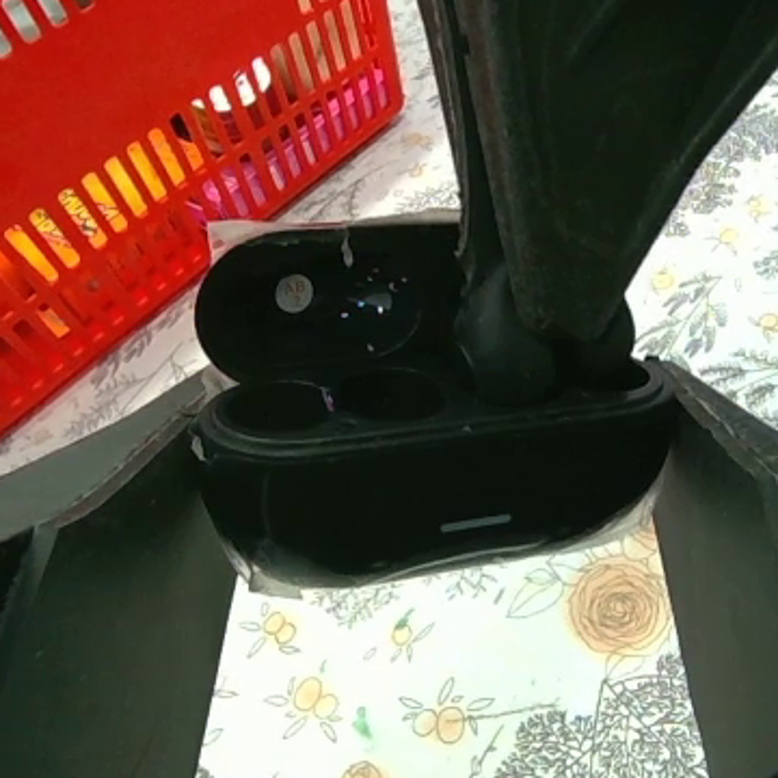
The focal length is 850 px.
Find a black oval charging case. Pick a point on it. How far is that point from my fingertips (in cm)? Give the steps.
Where the fingertips would meet: at (452, 376), depth ~ 14.9 cm
Black oval charging case: at (359, 465), depth ~ 10.2 cm
Forward = object depth - fingertip depth = 10.2 - 14.9 = -4.7 cm
Right of the fingertips ~ -1.1 cm
Down from the fingertips ~ 0.5 cm
Total distance = sqrt(forward**2 + right**2 + down**2) = sqrt((-4.7)**2 + (-1.1)**2 + 0.5**2) = 4.9 cm
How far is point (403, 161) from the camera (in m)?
0.593
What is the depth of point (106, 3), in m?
0.426
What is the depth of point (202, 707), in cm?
11.2
